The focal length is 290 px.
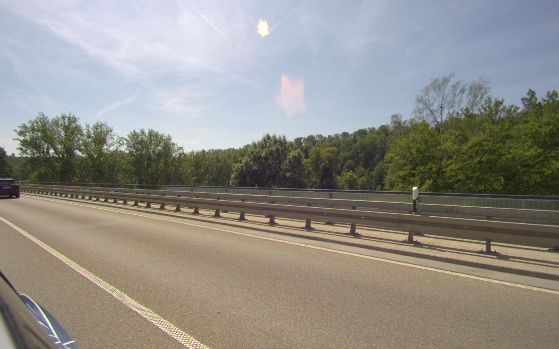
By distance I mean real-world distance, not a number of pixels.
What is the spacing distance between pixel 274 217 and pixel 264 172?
2607 centimetres

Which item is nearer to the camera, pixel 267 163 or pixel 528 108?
pixel 528 108

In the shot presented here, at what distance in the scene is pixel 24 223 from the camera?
9.72 m

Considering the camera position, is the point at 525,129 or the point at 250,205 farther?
the point at 525,129

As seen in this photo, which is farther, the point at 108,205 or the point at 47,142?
the point at 47,142

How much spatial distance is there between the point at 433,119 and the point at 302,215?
33662 mm

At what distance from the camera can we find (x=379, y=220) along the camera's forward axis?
632cm

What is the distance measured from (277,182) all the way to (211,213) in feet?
78.2

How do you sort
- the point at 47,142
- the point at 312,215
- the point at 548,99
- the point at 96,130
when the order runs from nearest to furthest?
the point at 312,215, the point at 548,99, the point at 47,142, the point at 96,130

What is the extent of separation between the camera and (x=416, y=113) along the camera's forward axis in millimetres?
37219

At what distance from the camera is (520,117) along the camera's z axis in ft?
64.5

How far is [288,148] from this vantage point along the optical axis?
37673 mm

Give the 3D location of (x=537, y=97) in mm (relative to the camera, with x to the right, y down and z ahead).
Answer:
(17700, -4975, 19641)

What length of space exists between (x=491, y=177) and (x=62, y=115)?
8588 cm

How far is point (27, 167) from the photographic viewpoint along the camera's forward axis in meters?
65.7

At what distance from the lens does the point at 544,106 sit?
19735 mm

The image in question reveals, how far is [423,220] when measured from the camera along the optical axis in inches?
226

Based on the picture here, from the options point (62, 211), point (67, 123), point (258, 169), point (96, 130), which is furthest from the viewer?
point (96, 130)

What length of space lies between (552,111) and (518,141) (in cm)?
274

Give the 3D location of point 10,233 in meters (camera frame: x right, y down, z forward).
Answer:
(-7.18, 1.59, 7.87)

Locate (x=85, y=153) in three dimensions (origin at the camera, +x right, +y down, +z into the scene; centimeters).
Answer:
(-4547, -475, 6974)

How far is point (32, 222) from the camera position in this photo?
32.9 feet

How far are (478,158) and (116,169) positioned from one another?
81956 mm
